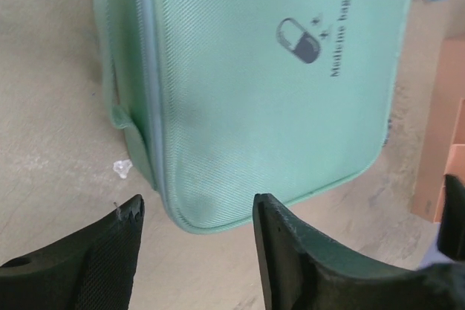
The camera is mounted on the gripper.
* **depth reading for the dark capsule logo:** 0.204m
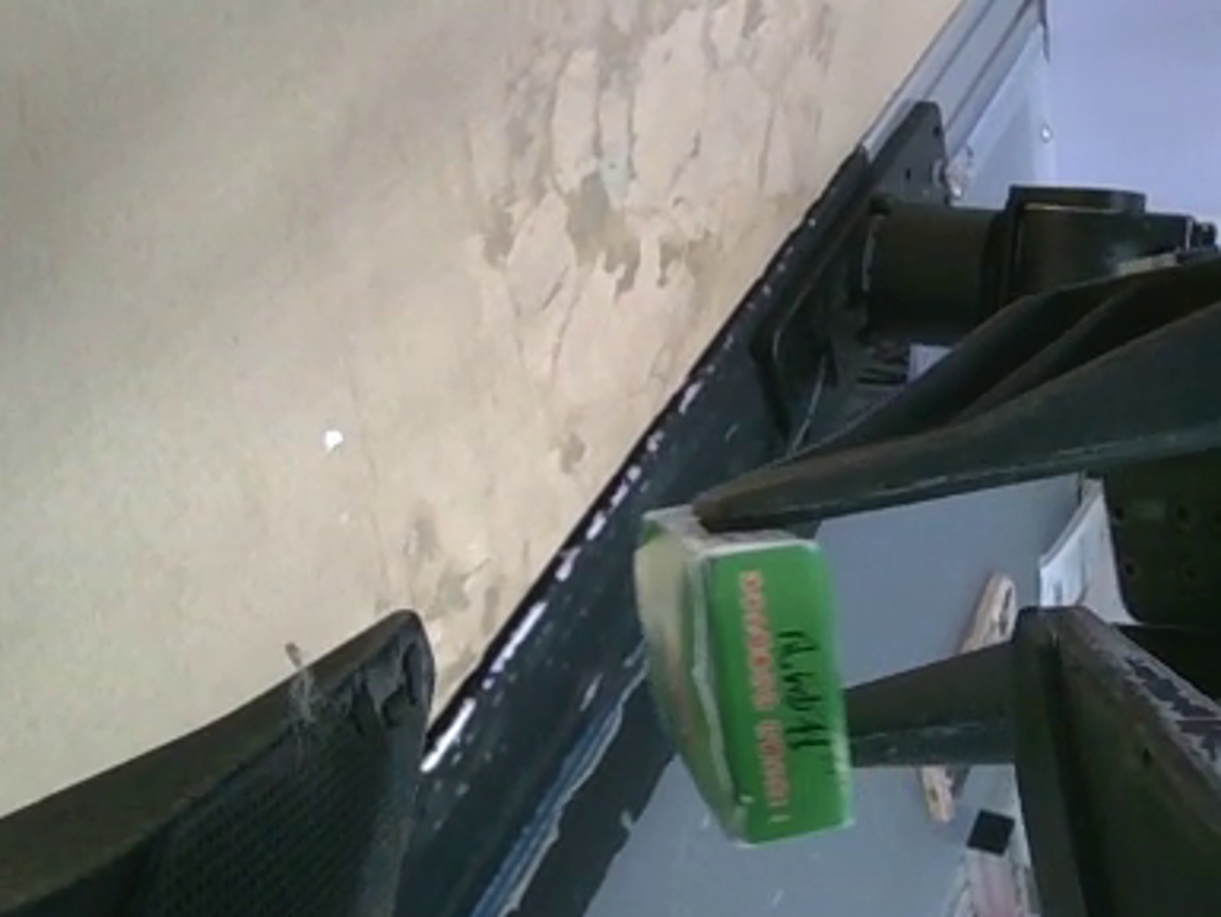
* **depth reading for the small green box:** 0.159m
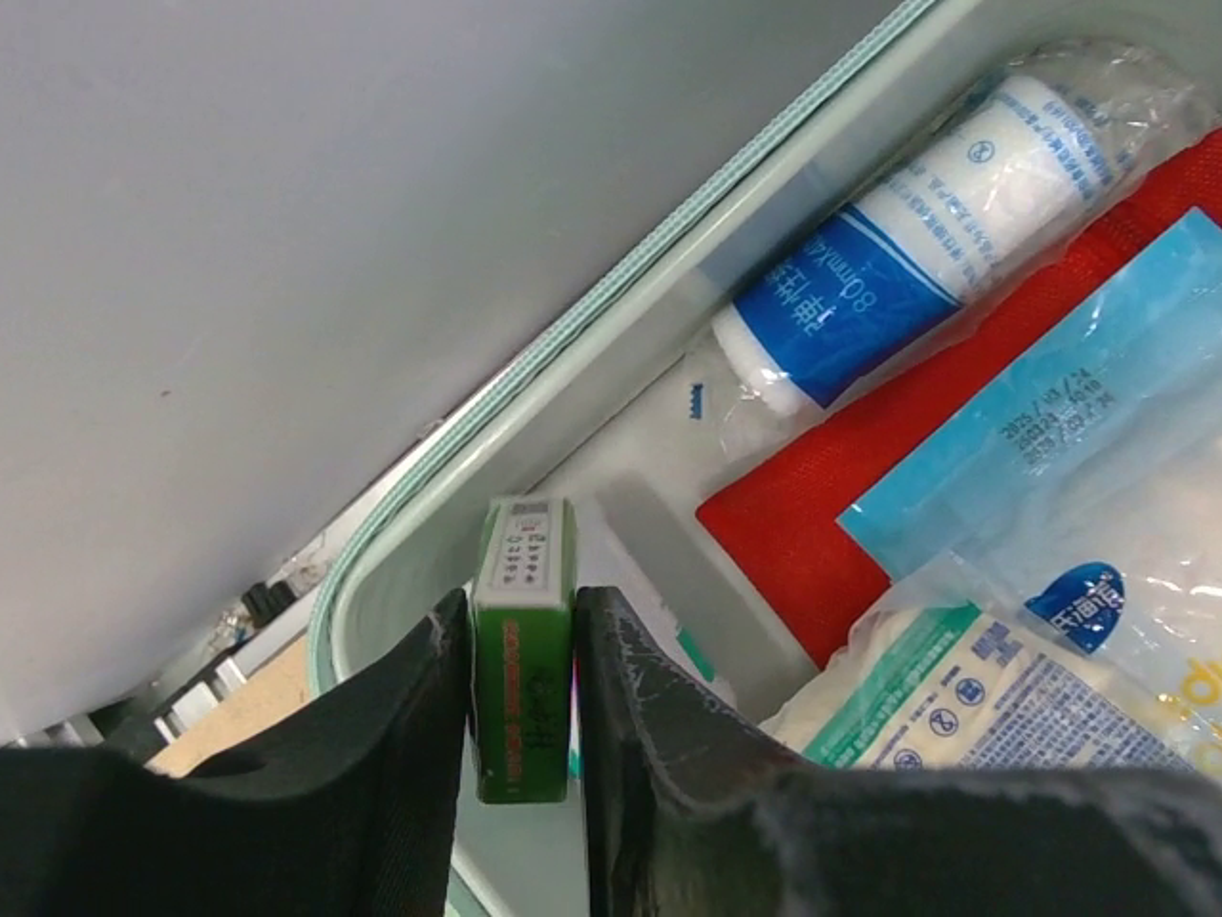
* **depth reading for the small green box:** 0.131m
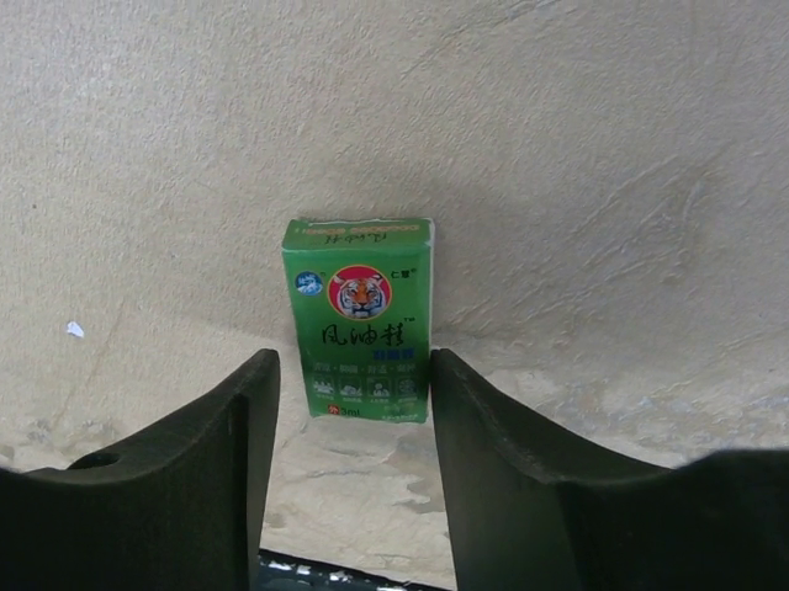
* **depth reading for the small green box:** 0.123m
